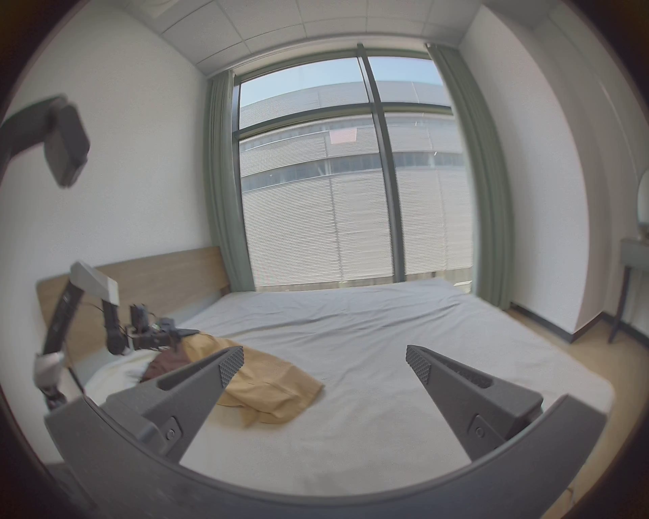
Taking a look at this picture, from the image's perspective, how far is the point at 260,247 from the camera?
1665mm

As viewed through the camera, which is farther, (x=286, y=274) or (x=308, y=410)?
(x=286, y=274)

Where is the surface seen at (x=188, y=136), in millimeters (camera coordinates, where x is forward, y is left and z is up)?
(1161, 1270, 1157)

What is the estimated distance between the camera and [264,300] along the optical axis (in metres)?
1.334

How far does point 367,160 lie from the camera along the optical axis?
145.4cm

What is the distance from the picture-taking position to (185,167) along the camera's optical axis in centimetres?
119.0

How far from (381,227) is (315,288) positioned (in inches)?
32.69

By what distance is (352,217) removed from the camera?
5.049 ft

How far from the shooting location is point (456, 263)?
1.358 m

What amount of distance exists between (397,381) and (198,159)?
7.151ft

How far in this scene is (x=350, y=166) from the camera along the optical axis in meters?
1.479

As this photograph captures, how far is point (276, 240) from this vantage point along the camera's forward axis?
163.8 cm

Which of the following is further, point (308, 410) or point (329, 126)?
point (329, 126)

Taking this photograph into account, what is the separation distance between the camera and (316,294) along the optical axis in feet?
4.552

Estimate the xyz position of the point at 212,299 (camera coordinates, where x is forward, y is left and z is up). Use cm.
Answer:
(137.9, 99.0, -35.2)

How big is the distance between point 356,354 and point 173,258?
1333 mm

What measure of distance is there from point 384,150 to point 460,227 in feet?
3.127

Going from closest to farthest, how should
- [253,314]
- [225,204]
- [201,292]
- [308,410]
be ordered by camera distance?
[308,410] → [253,314] → [201,292] → [225,204]

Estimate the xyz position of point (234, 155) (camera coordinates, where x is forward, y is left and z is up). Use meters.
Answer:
(1.526, 0.921, 1.069)

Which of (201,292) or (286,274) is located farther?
(286,274)

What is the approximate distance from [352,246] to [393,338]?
101.0 cm

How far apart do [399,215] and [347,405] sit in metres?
1.346

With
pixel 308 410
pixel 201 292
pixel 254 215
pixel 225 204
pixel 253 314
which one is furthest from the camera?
pixel 254 215
